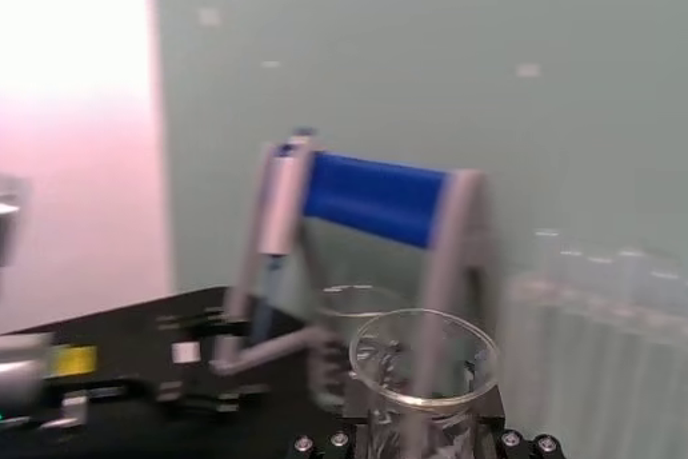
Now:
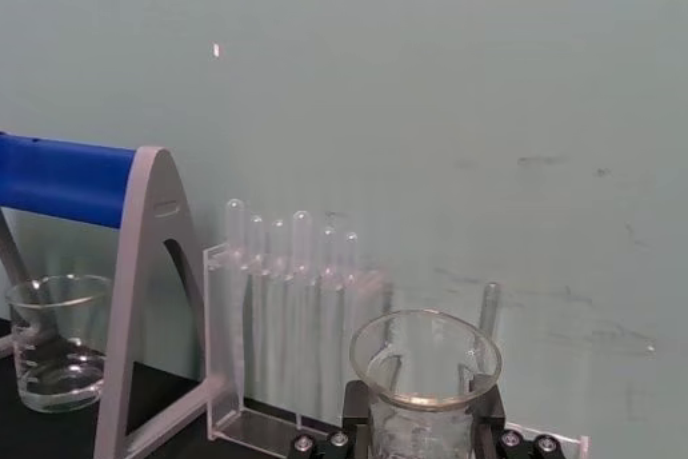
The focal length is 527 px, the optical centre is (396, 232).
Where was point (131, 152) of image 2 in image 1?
[442, 175]
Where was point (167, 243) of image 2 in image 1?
[467, 269]
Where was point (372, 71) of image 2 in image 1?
out of view
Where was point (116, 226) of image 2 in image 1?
[422, 245]
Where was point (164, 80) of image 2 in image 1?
[469, 102]
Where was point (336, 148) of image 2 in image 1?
[668, 178]
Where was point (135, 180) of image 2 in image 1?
[445, 202]
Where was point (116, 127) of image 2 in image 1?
[414, 147]
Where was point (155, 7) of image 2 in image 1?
[467, 29]
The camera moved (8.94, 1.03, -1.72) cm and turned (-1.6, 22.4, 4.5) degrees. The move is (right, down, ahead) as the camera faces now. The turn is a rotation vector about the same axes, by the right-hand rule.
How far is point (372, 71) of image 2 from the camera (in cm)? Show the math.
Same point in image 1: out of view, so can't triangulate
Depth by eye ≈ 43.5 cm
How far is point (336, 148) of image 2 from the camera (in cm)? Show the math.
Same point in image 1: (668, 178)
Lens distortion: small
Without the rotation = (668, 178) rotated by (1.6, -22.4, -4.5) degrees = (437, 158)
Parallax in x = 437 − 336 = 101 px
Pixels from centre = 437 − 396 = 41 px
Depth = (focal length × move right − pixels from centre × move ahead) / parallax = (527 × 8.94 − 41 × (-1.72)) / 101 = (4711.38 − (-70.52)) / 101 = 4781.9 / 101 = 47.3 cm
